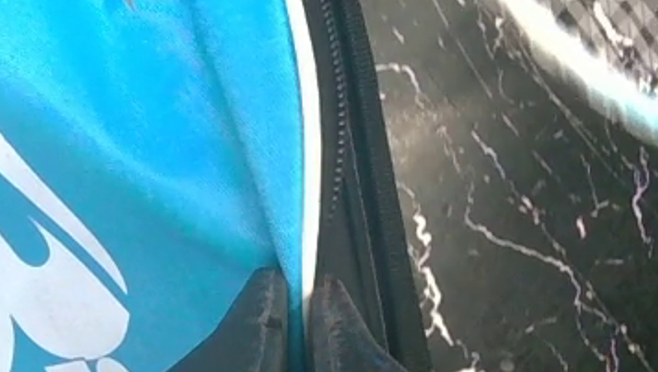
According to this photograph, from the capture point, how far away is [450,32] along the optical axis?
327 millimetres

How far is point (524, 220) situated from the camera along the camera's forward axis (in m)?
0.348

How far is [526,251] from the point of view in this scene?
0.350 meters

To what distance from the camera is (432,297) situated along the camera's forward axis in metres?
0.341

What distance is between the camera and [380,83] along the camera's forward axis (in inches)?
12.68

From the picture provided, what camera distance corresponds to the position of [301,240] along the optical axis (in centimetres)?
13.3

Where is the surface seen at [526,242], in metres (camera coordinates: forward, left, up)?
(0.349, -0.085, -0.025)

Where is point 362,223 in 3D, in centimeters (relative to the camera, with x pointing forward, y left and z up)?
(32.7, -1.3, -1.5)

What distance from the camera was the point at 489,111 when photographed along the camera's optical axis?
0.336 meters

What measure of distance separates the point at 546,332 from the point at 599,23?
0.450 feet

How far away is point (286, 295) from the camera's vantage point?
13.0 cm

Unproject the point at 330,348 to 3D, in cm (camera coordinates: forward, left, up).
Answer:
(10.4, 0.0, -2.1)

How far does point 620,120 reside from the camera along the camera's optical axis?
0.354 meters

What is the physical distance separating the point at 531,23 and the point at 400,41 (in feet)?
0.191
